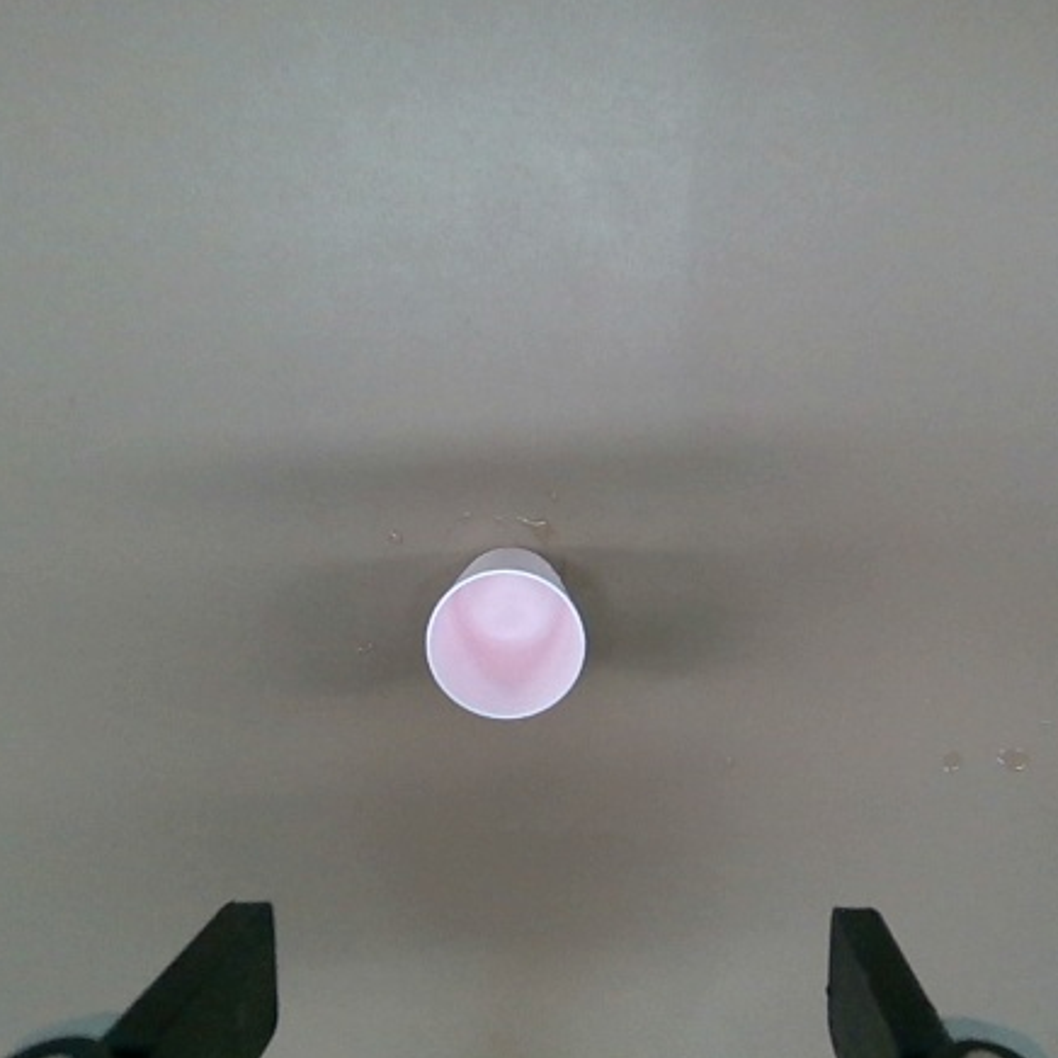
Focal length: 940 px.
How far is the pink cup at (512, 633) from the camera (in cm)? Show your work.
True size ≈ 8.0 cm
Endpoints: (433, 678), (572, 600)
Size in the image = √((572 - 433)² + (678 - 600)²) = 159 px
Distance = focal length · true size / size in the image = 940 · 8.0 / 159 = 47.3 cm
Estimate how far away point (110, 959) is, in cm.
57.3
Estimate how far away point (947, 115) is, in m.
0.480
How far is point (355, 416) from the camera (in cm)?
49.5
